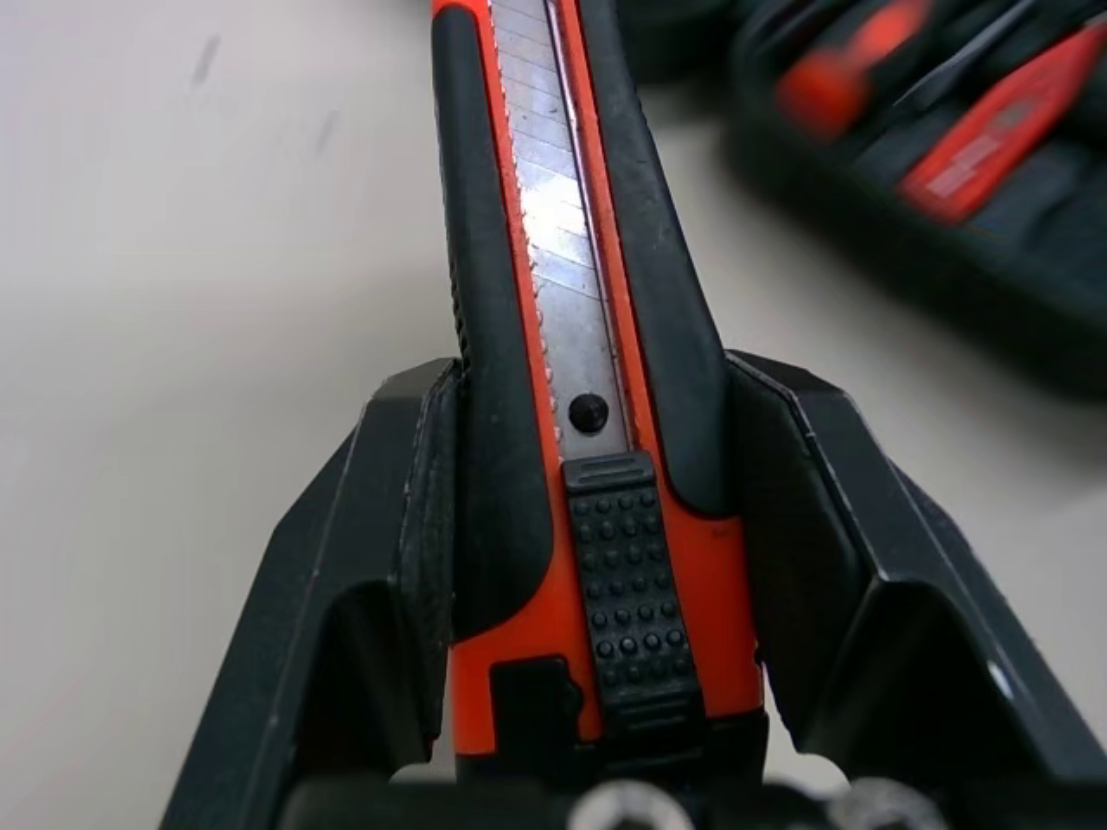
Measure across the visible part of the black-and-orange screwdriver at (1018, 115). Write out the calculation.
True span ≈ 1.9 cm
Opposite edges: (991, 89), (1041, 137)
Span in pixels = √((1041 − 991)² + (137 − 89)²) = 69 px
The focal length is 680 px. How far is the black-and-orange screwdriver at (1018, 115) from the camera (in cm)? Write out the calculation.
Distance from the camera = focal length × true span ÷ span in pixels = 680 × 1.9 ÷ 69 = 18.7 cm
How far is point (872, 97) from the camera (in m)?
0.19
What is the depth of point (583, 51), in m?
0.12
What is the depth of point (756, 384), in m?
0.08
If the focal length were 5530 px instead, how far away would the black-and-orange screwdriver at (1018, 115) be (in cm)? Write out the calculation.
Distance from the camera = focal length × true span ÷ span in pixels = 5530 × 1.9 ÷ 69 = 152.3 cm
